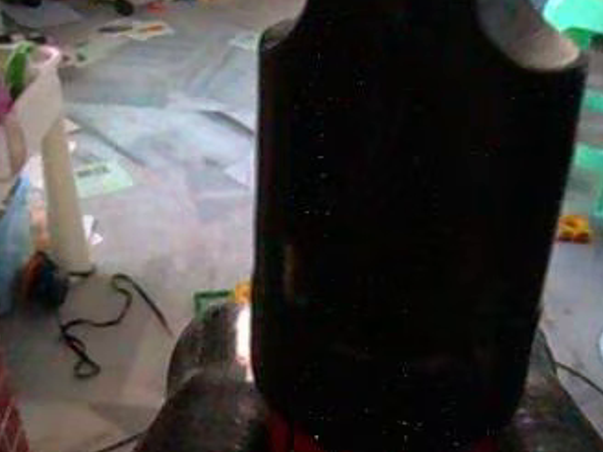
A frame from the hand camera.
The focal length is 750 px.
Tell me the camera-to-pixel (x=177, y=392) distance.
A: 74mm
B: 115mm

A

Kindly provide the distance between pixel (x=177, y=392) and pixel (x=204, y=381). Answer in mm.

6mm

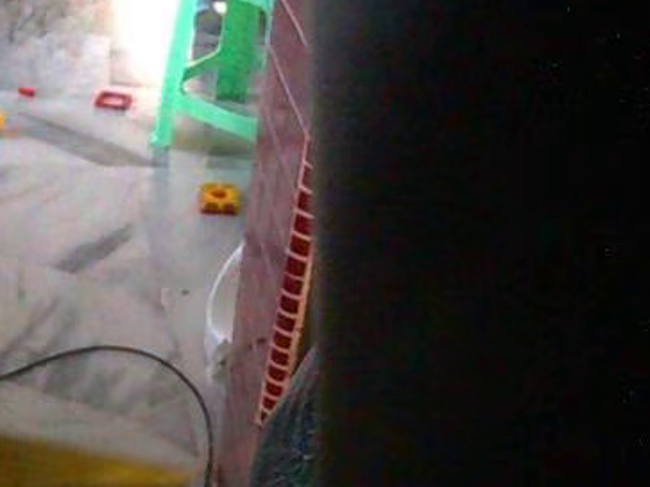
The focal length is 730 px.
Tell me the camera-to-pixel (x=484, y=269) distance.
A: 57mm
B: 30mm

A

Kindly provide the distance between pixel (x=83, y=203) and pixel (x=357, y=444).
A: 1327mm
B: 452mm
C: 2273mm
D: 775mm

A

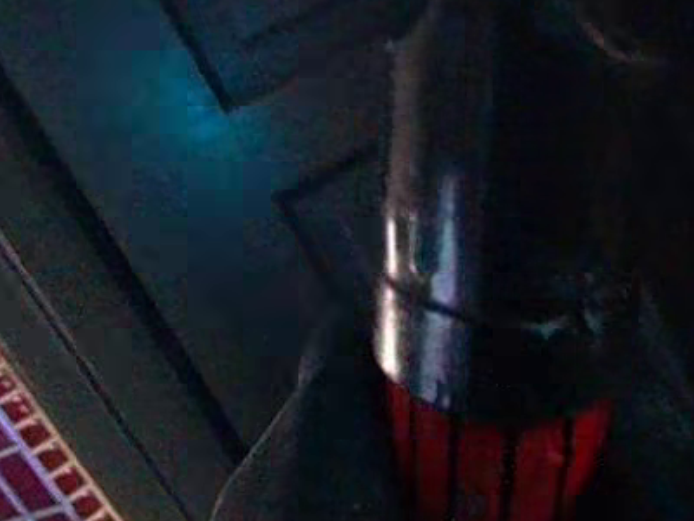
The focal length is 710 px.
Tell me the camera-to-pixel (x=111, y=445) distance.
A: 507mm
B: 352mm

A

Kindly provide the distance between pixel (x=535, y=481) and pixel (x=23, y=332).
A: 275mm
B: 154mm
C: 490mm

C

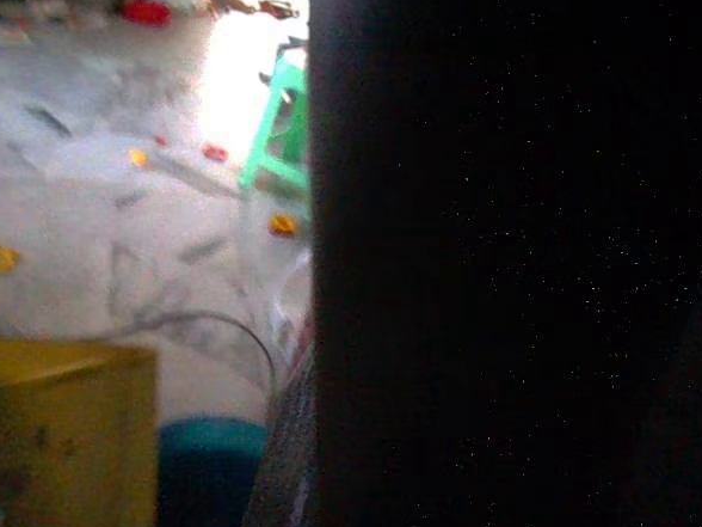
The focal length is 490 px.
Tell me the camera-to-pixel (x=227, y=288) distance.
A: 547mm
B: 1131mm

B

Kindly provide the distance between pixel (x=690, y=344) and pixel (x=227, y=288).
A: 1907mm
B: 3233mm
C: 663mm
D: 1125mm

D

